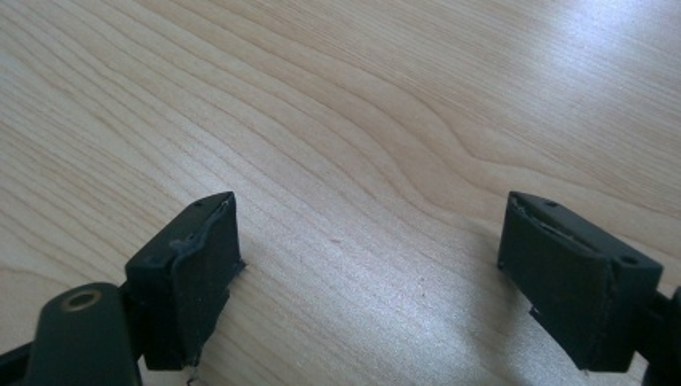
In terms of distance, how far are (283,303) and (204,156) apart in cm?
5.9

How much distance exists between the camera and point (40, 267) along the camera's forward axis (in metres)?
0.103

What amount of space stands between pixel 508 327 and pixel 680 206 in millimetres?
75

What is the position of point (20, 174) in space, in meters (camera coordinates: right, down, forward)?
(-0.108, -0.007, 0.118)

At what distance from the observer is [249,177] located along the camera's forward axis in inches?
4.64

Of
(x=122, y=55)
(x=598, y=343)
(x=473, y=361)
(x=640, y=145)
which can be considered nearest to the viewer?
(x=598, y=343)

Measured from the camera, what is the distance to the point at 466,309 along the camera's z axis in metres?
0.098

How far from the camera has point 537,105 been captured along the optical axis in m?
0.133

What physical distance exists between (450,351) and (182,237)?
7.3 cm

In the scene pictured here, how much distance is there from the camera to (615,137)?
0.415ft

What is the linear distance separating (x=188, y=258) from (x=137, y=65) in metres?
0.115

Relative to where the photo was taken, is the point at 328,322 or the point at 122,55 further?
the point at 122,55

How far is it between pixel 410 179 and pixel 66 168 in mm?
118

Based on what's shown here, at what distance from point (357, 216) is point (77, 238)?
0.087 meters

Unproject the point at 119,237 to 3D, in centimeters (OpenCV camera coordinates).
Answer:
(-6.8, 1.3, 10.8)

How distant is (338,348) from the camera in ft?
0.305

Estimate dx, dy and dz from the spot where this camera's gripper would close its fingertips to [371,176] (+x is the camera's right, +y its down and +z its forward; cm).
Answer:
(0.2, -1.4, 0.6)

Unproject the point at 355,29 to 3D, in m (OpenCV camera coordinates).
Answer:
(0.007, -0.072, 0.153)

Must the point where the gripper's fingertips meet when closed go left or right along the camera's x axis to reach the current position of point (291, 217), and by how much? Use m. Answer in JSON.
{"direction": "left", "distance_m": 0.024}

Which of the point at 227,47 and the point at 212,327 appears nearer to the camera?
the point at 212,327

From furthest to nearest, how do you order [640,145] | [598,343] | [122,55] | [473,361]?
1. [122,55]
2. [640,145]
3. [473,361]
4. [598,343]

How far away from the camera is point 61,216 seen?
111 mm

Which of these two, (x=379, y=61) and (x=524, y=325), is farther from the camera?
(x=379, y=61)

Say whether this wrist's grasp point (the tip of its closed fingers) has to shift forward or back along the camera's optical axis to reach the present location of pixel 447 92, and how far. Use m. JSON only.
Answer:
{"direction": "forward", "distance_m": 0.023}

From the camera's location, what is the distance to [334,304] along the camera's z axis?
9.8 centimetres

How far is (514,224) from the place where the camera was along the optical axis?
0.083 metres

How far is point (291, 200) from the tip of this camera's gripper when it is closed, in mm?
25
